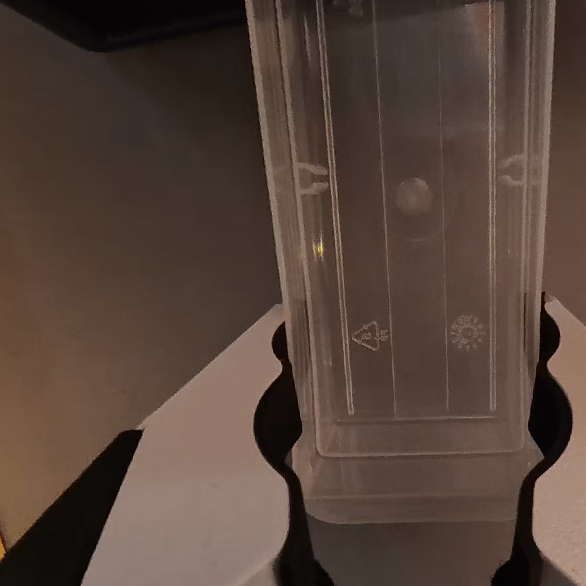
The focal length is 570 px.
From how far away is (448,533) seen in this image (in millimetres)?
206

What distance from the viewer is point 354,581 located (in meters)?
0.217

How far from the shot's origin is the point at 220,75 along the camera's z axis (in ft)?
0.687

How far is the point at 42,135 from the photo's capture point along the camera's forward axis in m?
0.225

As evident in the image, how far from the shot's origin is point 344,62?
0.467ft

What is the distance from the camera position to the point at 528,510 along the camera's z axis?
71mm

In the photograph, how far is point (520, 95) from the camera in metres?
0.129

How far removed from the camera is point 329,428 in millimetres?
148

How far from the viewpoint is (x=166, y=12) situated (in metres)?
0.192
